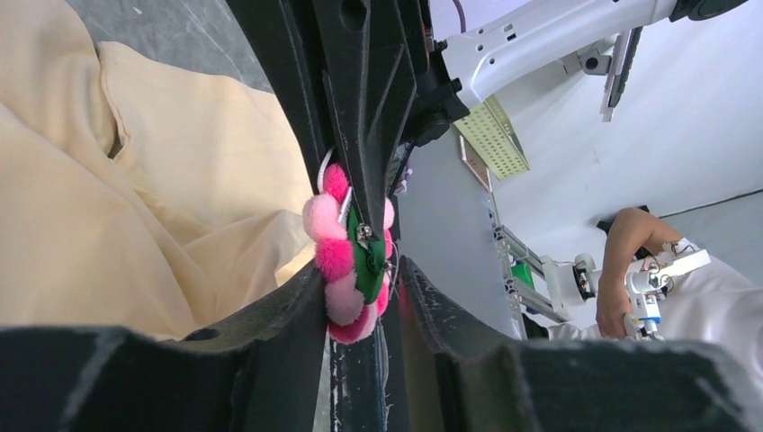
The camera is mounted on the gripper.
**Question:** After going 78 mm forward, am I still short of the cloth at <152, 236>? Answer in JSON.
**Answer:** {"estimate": false}

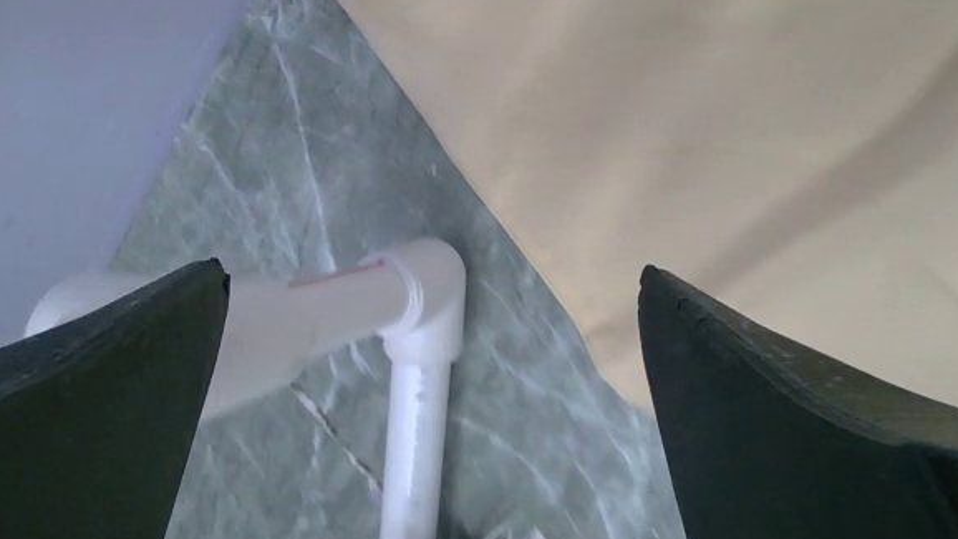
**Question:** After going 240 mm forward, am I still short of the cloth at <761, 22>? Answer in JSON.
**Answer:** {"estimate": false}

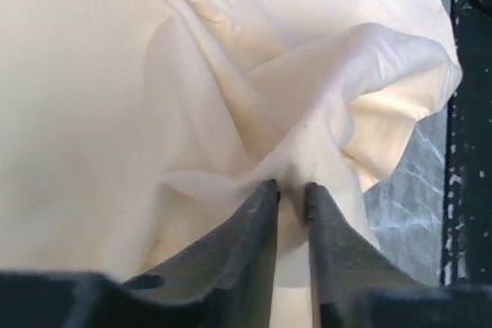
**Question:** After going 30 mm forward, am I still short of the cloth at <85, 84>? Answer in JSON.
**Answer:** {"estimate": true}

